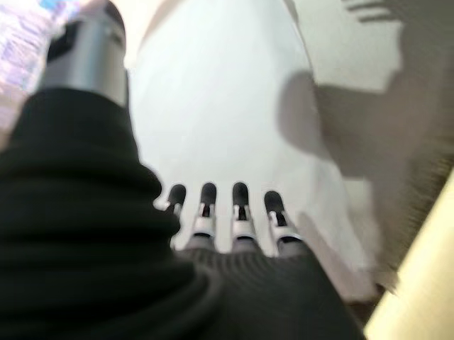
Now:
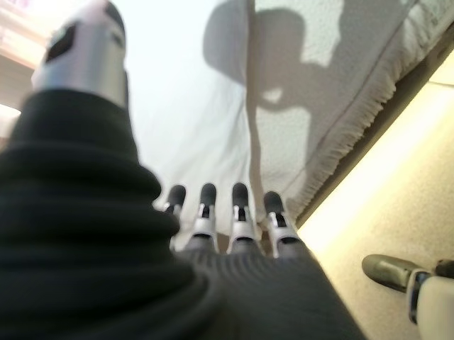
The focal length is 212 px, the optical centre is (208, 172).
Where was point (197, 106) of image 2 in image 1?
[271, 158]
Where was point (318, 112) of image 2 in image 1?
[397, 142]
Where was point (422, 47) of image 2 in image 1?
out of view
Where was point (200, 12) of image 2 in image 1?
[253, 75]
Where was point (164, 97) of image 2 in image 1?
[231, 155]
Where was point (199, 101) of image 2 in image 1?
[273, 153]
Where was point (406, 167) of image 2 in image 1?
out of view
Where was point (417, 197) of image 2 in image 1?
out of view
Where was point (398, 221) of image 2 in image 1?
out of view
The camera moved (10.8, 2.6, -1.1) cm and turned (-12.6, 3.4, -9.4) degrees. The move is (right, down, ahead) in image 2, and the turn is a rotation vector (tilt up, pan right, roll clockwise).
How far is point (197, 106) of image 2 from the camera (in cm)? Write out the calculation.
Match in image 1: (271, 158)
Lens distortion: small
With the camera's turn undone = (271, 158) rotated by (12.6, -3.4, 9.4) degrees = (265, 120)
Parallax in x = 265 - 197 = 68 px
Pixels from centre = 265 - 208 = 57 px
Depth = (focal length * move right - pixels from centre * move ahead) / parallax = (212 * 10.8 - 57 * (-1.1)) / 68 = (2289.6 - (-62.7)) / 68 = 2352.3 / 68 = 34.6 cm
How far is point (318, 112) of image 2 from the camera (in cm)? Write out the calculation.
Match in image 1: (397, 142)
Lens distortion: small
With the camera's turn undone = (397, 142) rotated by (12.6, -3.4, 9.4) degrees = (388, 126)
Parallax in x = 388 - 318 = 70 px
Pixels from centre = 388 - 208 = 180 px
Depth = (focal length * move right - pixels from centre * move ahead) / parallax = (212 * 10.8 - 180 * (-1.1)) / 70 = (2289.6 - (-198)) / 70 = 2487.6 / 70 = 35.5 cm
